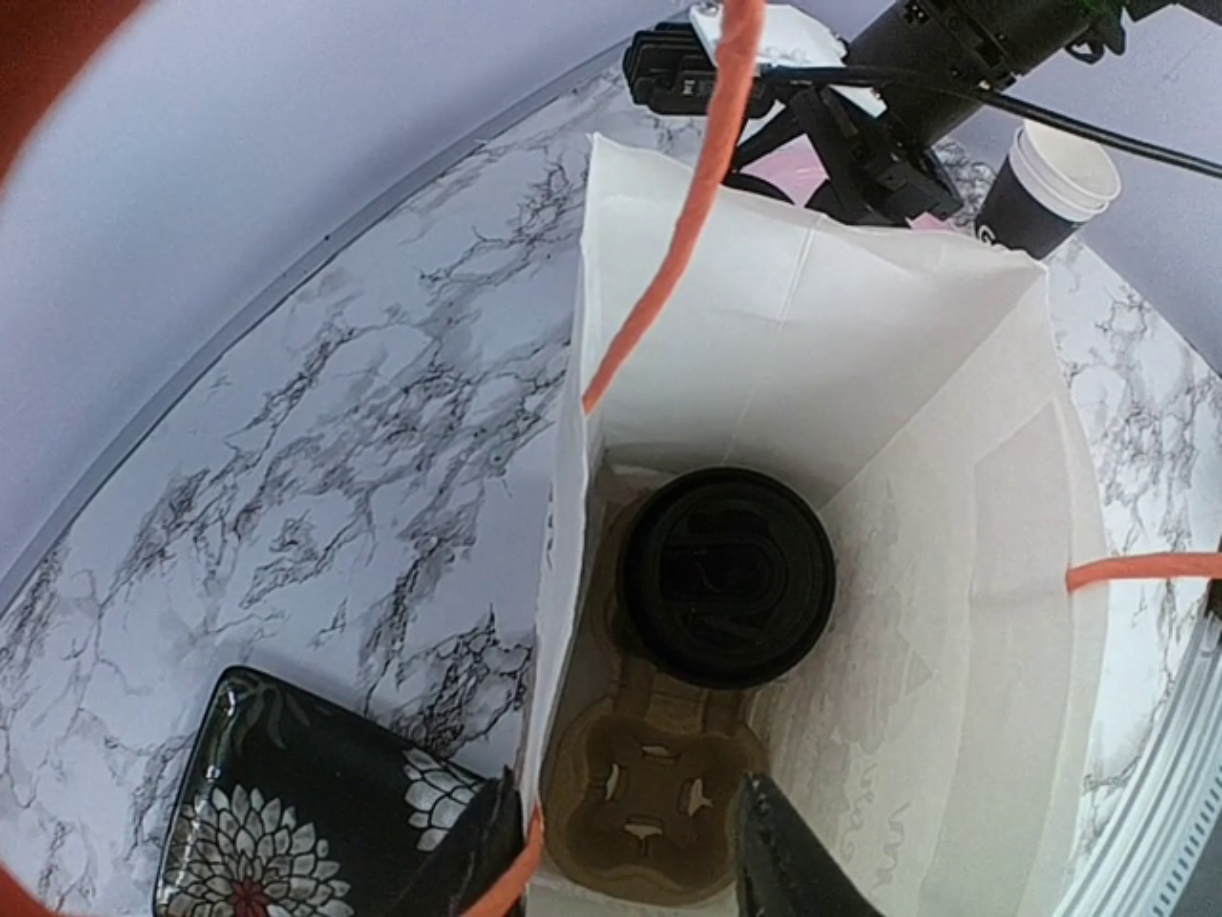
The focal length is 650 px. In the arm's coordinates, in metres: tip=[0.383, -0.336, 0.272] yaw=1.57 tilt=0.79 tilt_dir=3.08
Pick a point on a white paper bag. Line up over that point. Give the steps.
White paper bag: at (871, 367)
Going straight down, the gripper lands at: (601, 737)
Error right in the image ≈ 0.078 m
Error up in the image ≈ 0.111 m
Image right, in the arm's axes = (cos(yaw), sin(yaw)) = (cos(1.57), sin(1.57)) = (0.001, 1.000)
Image up, in the arm's axes = (-sin(yaw), cos(yaw)) = (-1.000, 0.001)
Move = error right × image right + error up × image up = 0.078 × (0.001, 1.000) + 0.111 × (-1.000, 0.001) = (-0.111, 0.078) m
Target = tip + move = (0.383, -0.336) + (-0.111, 0.078) = (0.272, -0.258) m
Distance to move = √((-0.111)² + 0.078²) = 0.136 m
Lined up to begin with (within 0.02 m)? 0.136 ≥ 0.02, so no
